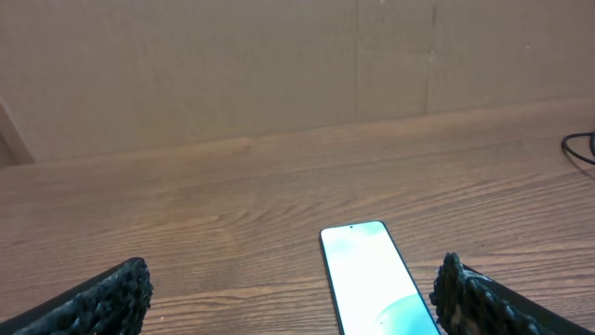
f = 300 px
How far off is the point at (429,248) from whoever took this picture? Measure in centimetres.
The camera is 31.8 cm from the point at (429,248).
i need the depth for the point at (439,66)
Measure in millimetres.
Approximately 592 mm.
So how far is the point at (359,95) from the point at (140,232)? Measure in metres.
Roughly 0.454 m.
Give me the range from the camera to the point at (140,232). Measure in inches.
Depth: 15.4 in.
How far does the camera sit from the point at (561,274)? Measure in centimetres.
It's about 27.6 cm away.
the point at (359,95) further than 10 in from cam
yes
